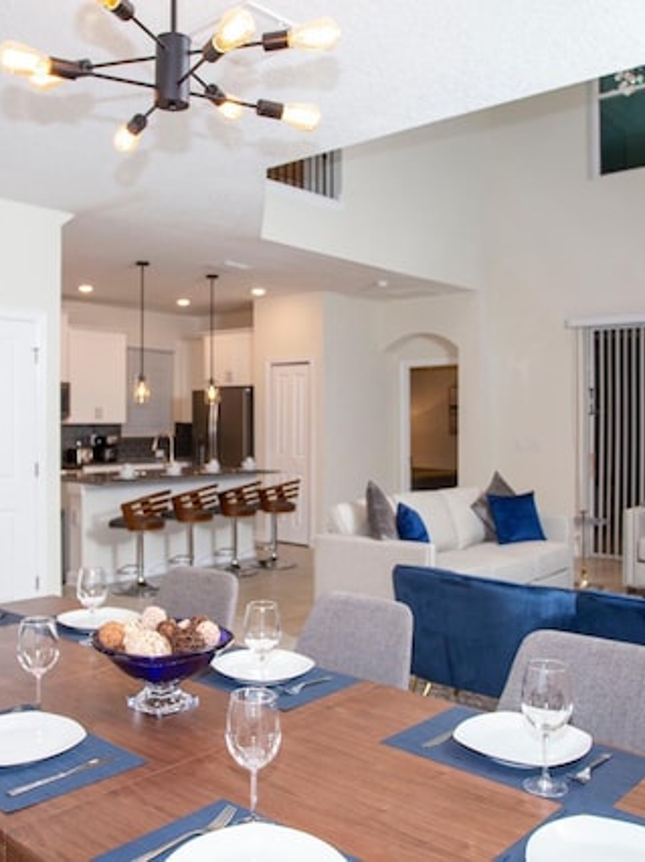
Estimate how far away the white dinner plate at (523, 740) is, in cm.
155.0
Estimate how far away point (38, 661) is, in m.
1.752
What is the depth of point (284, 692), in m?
1.938
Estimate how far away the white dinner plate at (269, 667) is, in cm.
201.4
